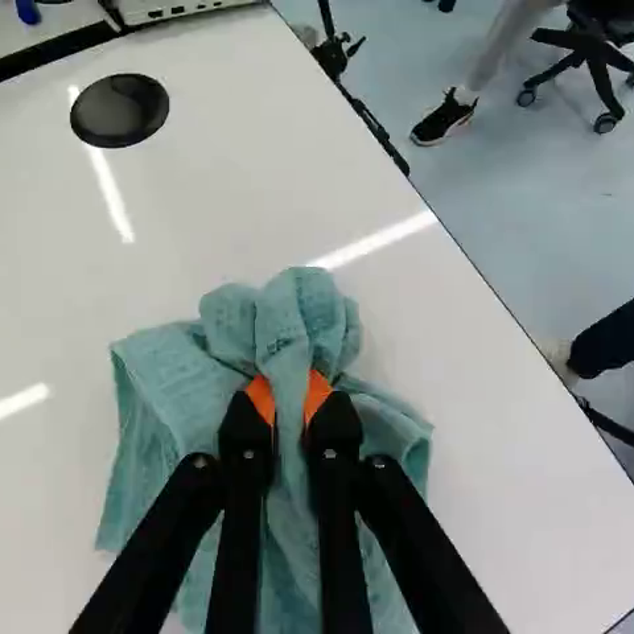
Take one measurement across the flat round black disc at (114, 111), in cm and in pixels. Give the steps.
Actual size ≈ 8.8 cm
Opposite edges: (71, 116), (168, 105)
Size in the image = √((168 − 71)² + (116 − 105)²) = 98 px
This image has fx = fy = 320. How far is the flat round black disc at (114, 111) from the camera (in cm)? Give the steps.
Distance = focal length × actual size / size in the image = 320 × 8.8 / 98 = 28.7 cm
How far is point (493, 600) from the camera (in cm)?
18.0
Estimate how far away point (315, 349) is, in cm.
15.3
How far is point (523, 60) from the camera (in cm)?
144.1
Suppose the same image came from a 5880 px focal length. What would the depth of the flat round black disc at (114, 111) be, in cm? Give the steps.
Distance = focal length × actual size / size in the image = 5880 × 8.8 / 98 = 528.0 cm
